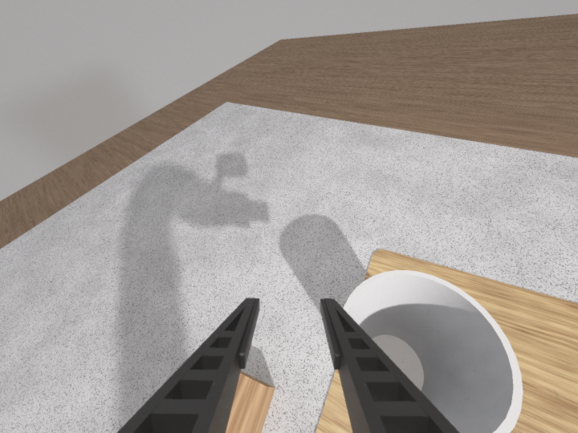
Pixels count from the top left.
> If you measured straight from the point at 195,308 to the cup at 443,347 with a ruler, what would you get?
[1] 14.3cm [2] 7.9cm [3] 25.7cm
[3] 25.7cm
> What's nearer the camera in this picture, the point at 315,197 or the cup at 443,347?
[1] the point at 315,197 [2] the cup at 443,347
[2] the cup at 443,347
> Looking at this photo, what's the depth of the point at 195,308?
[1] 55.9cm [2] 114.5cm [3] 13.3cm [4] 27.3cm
[4] 27.3cm
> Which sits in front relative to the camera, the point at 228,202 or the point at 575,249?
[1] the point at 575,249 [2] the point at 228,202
[1] the point at 575,249
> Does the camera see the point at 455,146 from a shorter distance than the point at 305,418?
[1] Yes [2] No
[2] No
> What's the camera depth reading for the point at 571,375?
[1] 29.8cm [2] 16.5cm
[2] 16.5cm
